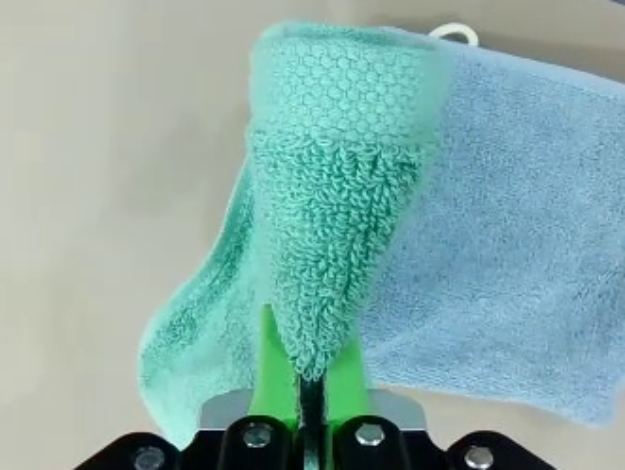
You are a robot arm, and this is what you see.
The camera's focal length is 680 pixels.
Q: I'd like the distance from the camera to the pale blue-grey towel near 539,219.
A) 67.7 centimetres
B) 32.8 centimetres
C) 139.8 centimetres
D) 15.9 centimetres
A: B
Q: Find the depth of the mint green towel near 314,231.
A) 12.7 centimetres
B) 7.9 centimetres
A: A
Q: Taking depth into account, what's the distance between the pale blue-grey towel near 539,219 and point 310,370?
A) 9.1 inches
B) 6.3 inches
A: A
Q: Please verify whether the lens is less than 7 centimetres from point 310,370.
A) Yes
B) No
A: B
